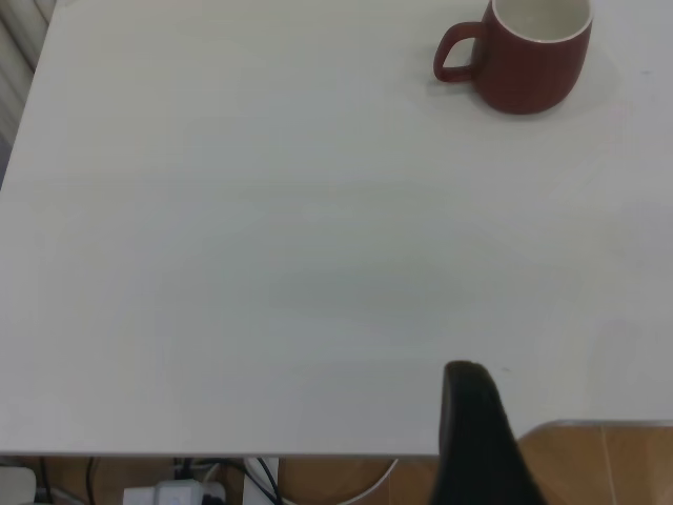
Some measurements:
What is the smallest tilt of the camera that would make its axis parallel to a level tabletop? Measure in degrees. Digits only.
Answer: 64
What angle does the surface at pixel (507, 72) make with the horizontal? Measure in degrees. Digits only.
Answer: 87
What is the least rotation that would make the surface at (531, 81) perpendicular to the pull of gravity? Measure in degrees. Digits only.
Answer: 88
